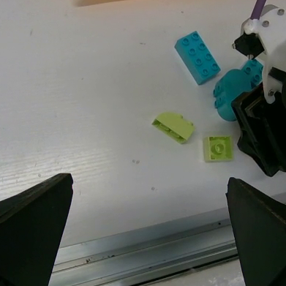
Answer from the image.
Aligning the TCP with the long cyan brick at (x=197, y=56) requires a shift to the right.
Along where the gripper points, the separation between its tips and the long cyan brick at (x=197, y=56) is 25.6 cm.
